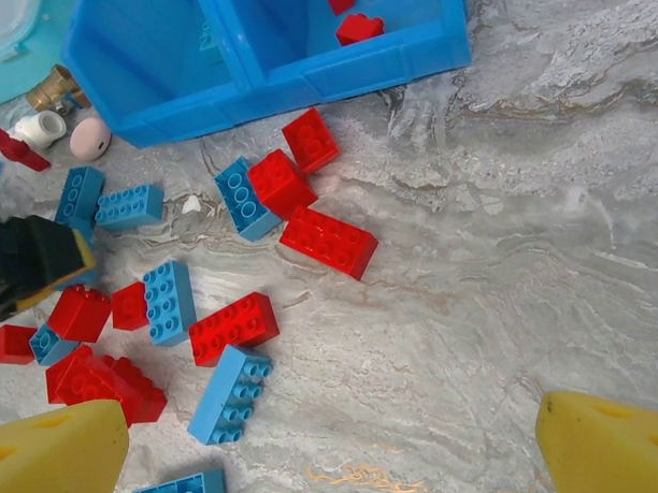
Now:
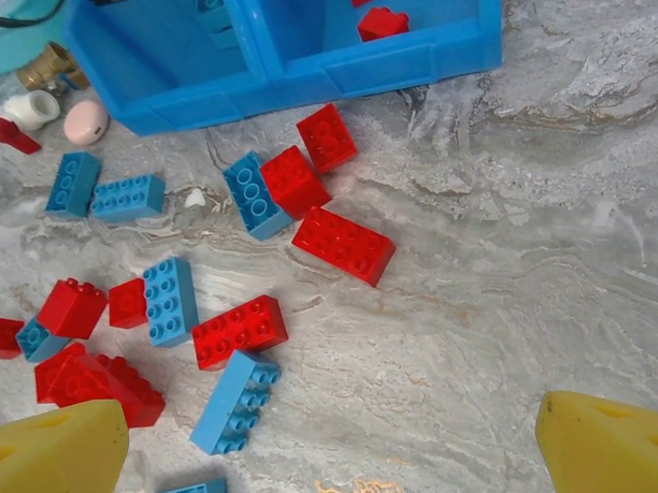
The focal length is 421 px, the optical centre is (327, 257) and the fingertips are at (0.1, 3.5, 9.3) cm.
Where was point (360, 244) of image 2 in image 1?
[342, 239]
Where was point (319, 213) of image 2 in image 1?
[304, 212]
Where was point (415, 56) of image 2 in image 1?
[388, 58]
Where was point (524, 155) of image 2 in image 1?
[497, 146]
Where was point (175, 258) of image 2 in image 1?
[173, 261]
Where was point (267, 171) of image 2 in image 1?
[253, 174]
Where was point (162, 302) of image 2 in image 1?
[161, 303]
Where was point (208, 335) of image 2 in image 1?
[203, 332]
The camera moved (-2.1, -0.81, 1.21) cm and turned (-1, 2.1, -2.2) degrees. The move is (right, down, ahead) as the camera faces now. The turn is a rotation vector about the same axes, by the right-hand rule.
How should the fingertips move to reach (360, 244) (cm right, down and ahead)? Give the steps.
In image 1: (342, 239)
Lens distortion: small
Corrected for the turn = (342, 239) rotated by (1, -2.1, 2.2) degrees = (327, 232)
Shift in x = 327 - 360 = -33 px
Pixels from centre = 327 - 327 = 0 px
Depth = (focal length × move right - pixels from centre × move ahead) / shift = (421 × (-2.1) - 0 × 1.21) / (-33) = (-884.1 - 0) / (-33) = -884.1 / (-33) = 26.8 cm
Right of the camera = (x - centre x) × depth / focal length = (360 - 327) × 26.8 / 421 = 2.1 cm
Down from the camera = (y - centre y) × depth / focal length = (244 - 257) × 26.8 / 421 = -0.8 cm
From the fingertips = (right, down, depth) - fingertips = (2.1, -0.8, 26.8) - (0.1, 3.5, 9.3) = (2.0, -4.3, 17.5) cm
If I closed now, would that point be between the fingertips? no
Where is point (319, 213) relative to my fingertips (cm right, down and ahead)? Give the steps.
In image 1: (304, 212)
Lens distortion: small
Corrected for the turn = (304, 212) rotated by (1, -2.1, 2.2) degrees = (290, 203)
Shift in x = 290 - 319 = -29 px
Pixels from centre = 290 - 327 = -37 px
Depth = (focal length × move right - pixels from centre × move ahead) / shift = (421 × (-2.1) - (-37) × 1.21) / (-29) = (-884.1 - (-44.77)) / (-29) = -839.33 / (-29) = 28.9 cm
Right of the camera = (x - centre x) × depth / focal length = (319 - 327) × 28.9 / 421 = -0.5 cm
Down from the camera = (y - centre y) × depth / focal length = (213 - 257) × 28.9 / 421 = -3.0 cm
From the fingertips = (right, down, depth) - fingertips = (-0.5, -3.0, 28.9) - (0.1, 3.5, 9.3) = (-0.6, -6.5, 19.6) cm
If I closed now, would that point be between the fingertips? no
